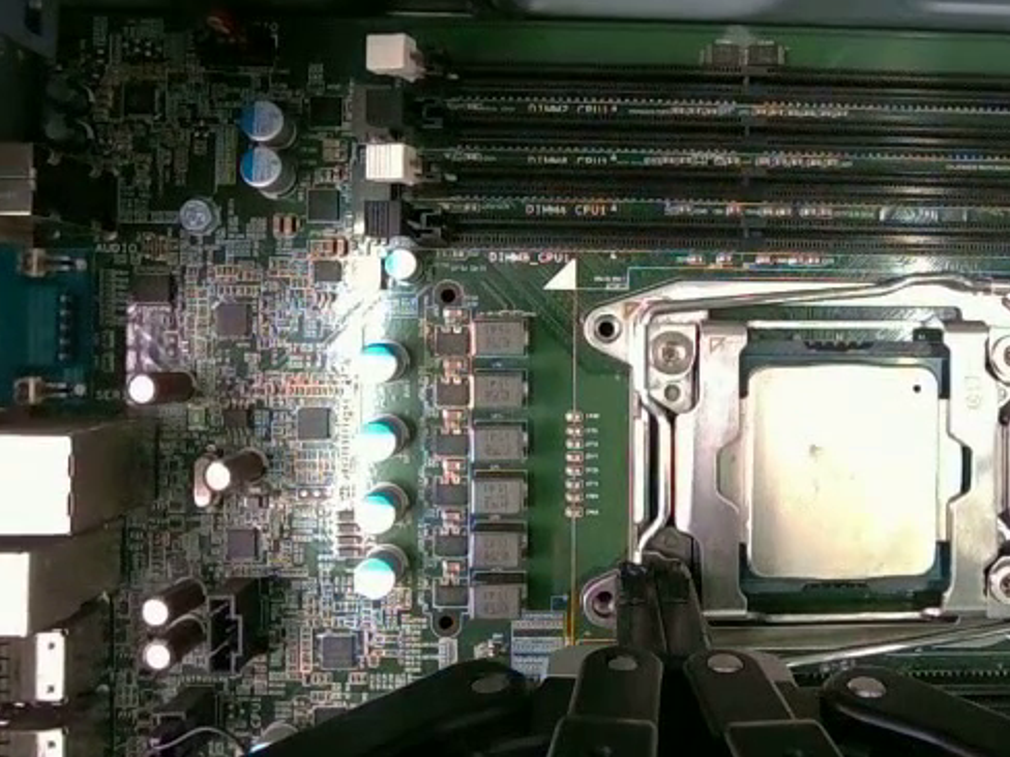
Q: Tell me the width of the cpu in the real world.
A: Around 4 centimetres across.
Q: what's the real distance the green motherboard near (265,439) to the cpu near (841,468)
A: Around 12 centimetres, point to point.
